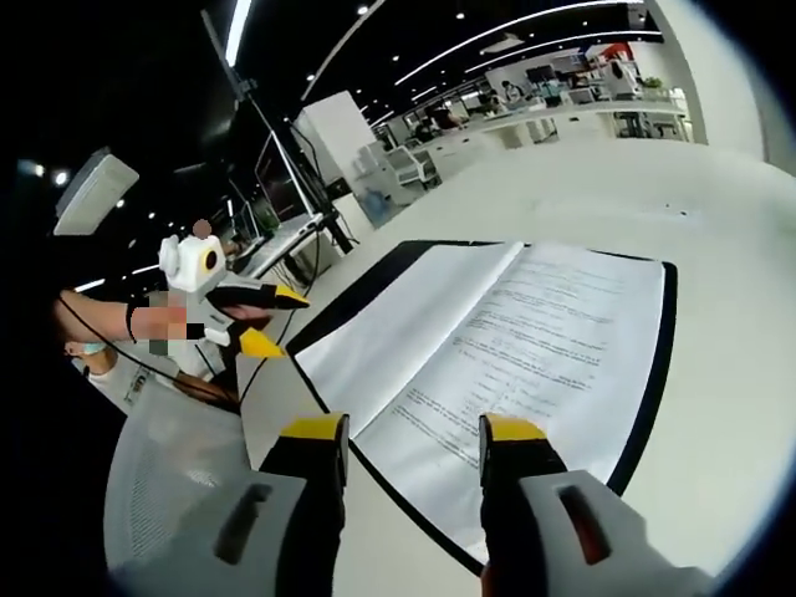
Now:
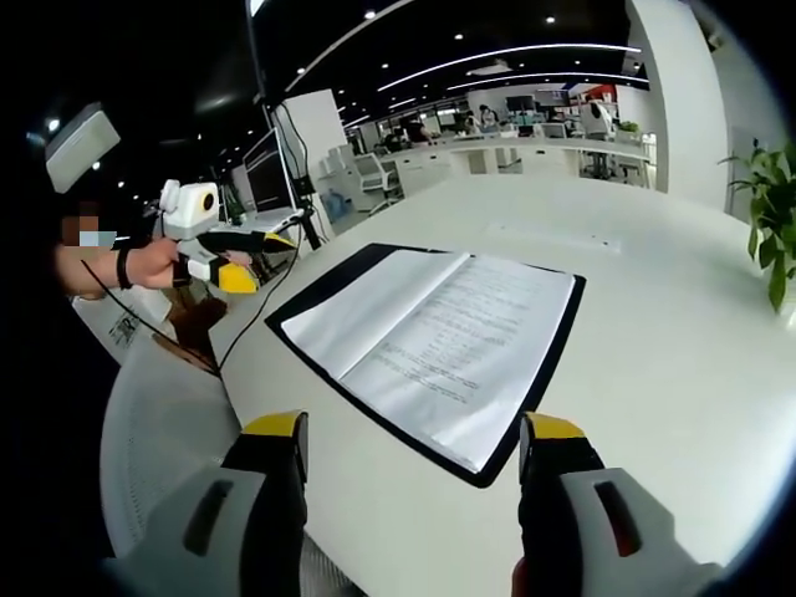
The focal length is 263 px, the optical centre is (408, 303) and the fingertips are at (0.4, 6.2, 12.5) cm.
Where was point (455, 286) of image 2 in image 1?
[509, 294]
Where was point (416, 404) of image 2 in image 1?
[453, 491]
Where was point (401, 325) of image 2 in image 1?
[435, 360]
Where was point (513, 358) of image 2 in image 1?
[602, 407]
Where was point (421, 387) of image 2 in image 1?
[459, 464]
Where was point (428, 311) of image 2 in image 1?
[472, 336]
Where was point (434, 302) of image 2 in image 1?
[481, 322]
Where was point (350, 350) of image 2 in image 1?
[370, 394]
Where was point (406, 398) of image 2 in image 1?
[439, 480]
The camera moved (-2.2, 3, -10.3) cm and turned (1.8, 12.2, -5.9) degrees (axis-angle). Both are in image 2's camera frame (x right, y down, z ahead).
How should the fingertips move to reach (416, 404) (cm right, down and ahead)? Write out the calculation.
Match in image 1: (453, 491)
Lens distortion: too large to triangulate
Estimated depth ~ 23.8 cm
Right of the camera ~ 0.7 cm
Down from the camera ~ 9.6 cm
Offset = (right, down, depth) - fingertips = (0.7, 9.6, 23.8) - (0.4, 6.2, 12.5) = (0.3, 3.4, 11.3) cm
Is that point where the fingertips would close? no
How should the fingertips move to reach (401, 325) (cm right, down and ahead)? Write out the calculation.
Match in image 1: (435, 360)
Lens distortion: small
Without the rotation = (435, 360) rotated by (-1.8, -12.2, 5.9) degrees = (372, 369)
Parallax in y = 369 - 325 = 44 px
Pixels from centre = 369 - 303 = 66 px
Depth = (focal length * move down - pixels from centre * move ahead) / parallax = (263 * 3 - 66 * (-10.3)) / 44 = (789 - (-679.8)) / 44 = 1468.8 / 44 = 33.4 cm
Right of the camera = (x - centre x) * depth / focal length = (401 - 408) * 33.4 / 263 = -0.9 cm
Down from the camera = (y - centre y) * depth / focal length = (325 - 303) * 33.4 / 263 = 2.8 cm
Offset = (right, down, depth) - fingertips = (-0.9, 2.8, 33.4) - (0.4, 6.2, 12.5) = (-1.3, -3.4, 20.9) cm
Is that point where the fingertips would close? no
